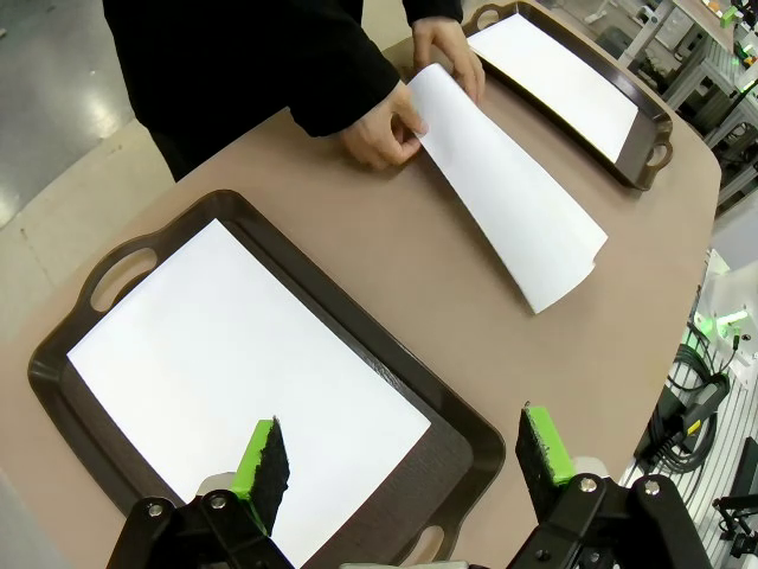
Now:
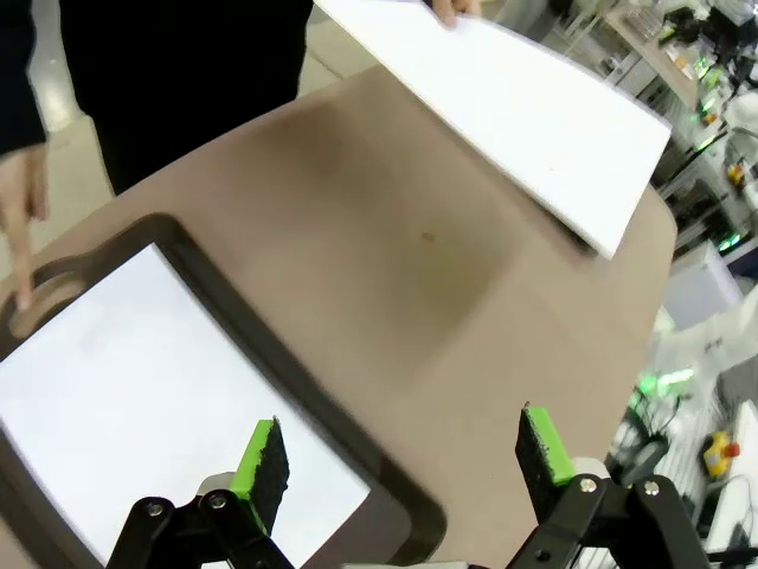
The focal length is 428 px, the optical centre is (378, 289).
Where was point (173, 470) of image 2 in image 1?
[248, 415]
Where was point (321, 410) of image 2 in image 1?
[382, 352]
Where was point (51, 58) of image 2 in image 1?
[91, 70]
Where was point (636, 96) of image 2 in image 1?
[677, 43]
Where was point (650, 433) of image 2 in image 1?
[712, 372]
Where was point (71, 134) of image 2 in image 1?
[122, 138]
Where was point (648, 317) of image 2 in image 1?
[698, 258]
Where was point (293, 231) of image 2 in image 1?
[345, 194]
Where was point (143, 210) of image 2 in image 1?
[206, 189]
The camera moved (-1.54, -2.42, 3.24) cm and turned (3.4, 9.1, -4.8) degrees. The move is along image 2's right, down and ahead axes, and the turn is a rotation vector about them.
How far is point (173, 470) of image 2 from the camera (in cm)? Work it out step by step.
Match in image 1: (248, 415)
Lens distortion: too large to triangulate
Depth ~ 29.3 cm
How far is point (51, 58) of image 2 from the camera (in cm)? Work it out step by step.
Match in image 1: (91, 70)
Lens distortion: too large to triangulate
Depth ~ 132.1 cm
